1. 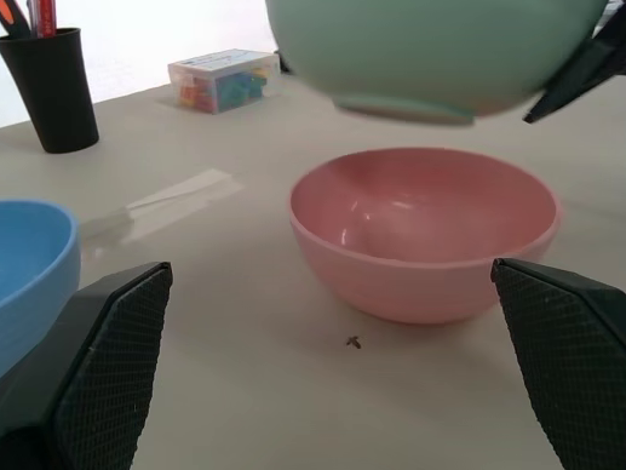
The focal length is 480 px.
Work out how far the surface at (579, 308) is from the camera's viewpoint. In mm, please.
Maybe 75 millimetres.
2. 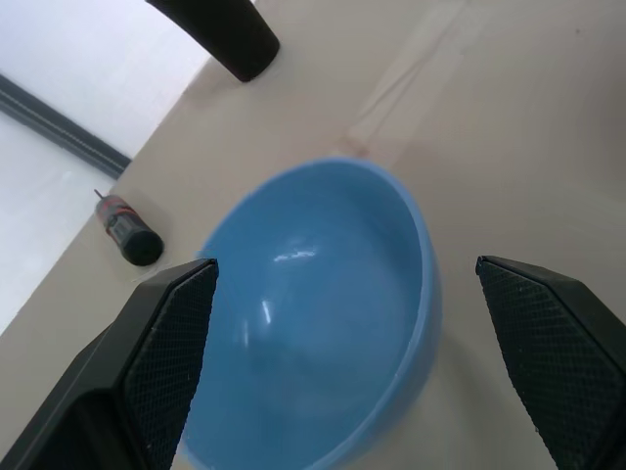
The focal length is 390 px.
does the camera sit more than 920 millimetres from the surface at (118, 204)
no
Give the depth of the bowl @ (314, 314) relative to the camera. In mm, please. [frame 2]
About 211 millimetres from the camera.
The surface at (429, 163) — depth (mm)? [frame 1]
Estimated at 302 millimetres.
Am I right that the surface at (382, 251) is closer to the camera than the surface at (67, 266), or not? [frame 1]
no
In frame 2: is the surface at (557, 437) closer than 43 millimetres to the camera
no
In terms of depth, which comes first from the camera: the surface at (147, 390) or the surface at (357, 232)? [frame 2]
Closer: the surface at (147, 390)
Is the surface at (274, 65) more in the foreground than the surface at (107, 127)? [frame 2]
yes
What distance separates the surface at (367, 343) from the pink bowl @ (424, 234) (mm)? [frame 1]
They're about 98 millimetres apart.
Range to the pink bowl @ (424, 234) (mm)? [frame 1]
Somewhere near 306 millimetres.
